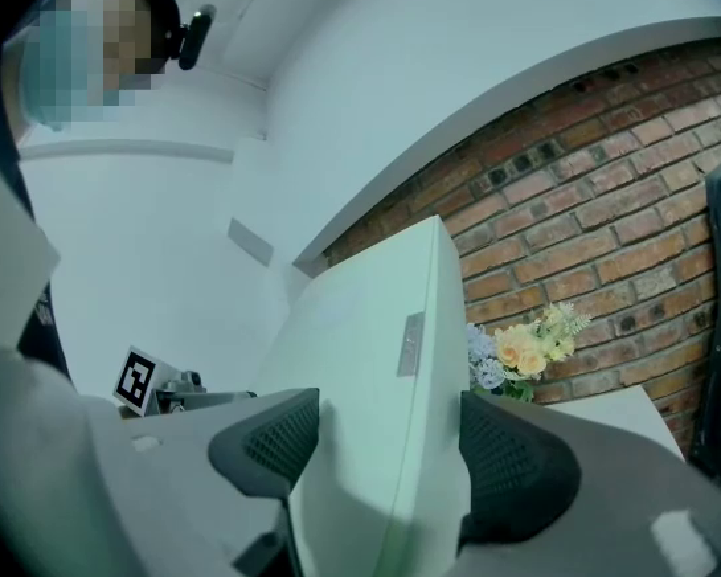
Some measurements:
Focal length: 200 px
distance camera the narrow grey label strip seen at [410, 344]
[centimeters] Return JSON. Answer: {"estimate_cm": 9.2}
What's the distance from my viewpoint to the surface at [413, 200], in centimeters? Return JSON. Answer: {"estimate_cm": 55.0}
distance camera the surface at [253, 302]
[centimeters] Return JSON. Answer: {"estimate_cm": 79.3}
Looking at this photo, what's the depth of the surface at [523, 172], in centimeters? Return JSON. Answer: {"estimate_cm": 32.6}
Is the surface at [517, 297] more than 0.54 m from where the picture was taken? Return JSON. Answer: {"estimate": false}
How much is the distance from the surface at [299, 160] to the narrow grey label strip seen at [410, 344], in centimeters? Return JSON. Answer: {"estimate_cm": 87.3}
